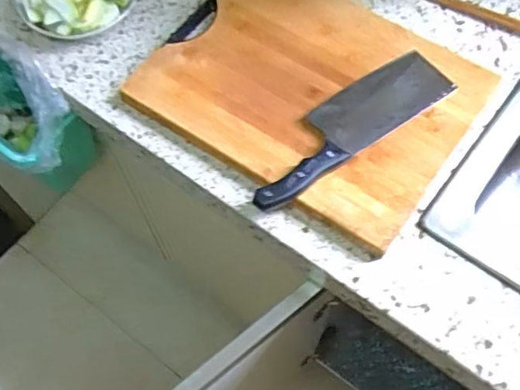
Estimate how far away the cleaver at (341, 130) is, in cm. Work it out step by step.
Opposite edges: (252, 203), (443, 74)
Physical size ~ 27.8 cm
Size in the image = sqrt((443 - 252)**2 + (203 - 74)**2) = 230 px
Focal length ~ 540 px
Distance = focal length * physical size / size in the image = 540 * 27.8 / 230 = 65.3 cm
